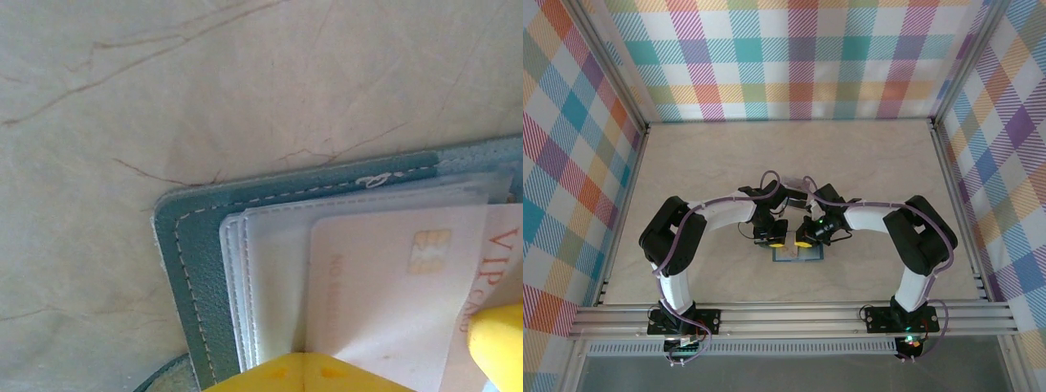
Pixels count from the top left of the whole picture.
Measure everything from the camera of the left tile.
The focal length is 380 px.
**Question:** Would you say the card holder seen at 196,249 is left or right of the gripper?
**Answer:** left

**Question:** Are my fingertips within 1 centimeter of the credit card seen at 392,287?
**Answer:** no

**Question:** In the gripper's own frame, what's the up/down move from the current aim to the card holder seen at 196,249? In centimetres, please.
**Answer:** 3.8 centimeters up

**Question:** how far away is the card holder seen at 196,249 from the camera in this shot
In centimetres, please.
**Answer:** 7.2 centimeters

